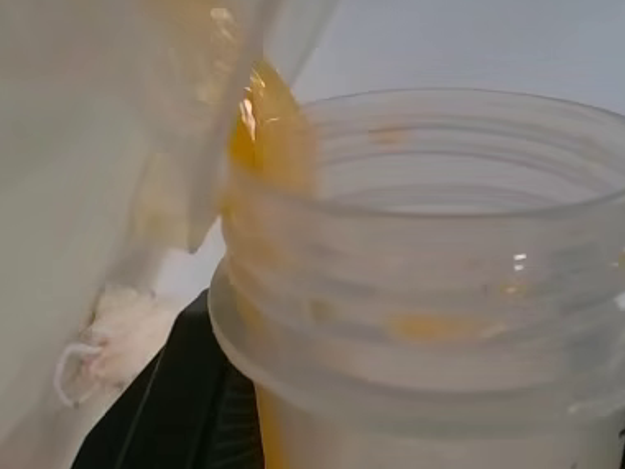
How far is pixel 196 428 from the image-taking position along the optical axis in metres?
0.064

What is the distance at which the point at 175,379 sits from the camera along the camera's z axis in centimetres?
7.0

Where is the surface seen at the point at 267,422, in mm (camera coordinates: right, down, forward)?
(-5, 21, 74)

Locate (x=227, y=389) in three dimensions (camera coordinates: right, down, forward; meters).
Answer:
(-0.009, 0.016, 0.070)

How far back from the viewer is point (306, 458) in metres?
0.073

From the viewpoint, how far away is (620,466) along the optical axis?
77mm

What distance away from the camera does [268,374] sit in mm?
70

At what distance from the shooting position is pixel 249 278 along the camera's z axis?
7.3cm

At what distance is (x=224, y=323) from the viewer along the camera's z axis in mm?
74

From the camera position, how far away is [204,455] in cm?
6.2

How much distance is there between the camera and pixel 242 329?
0.073m
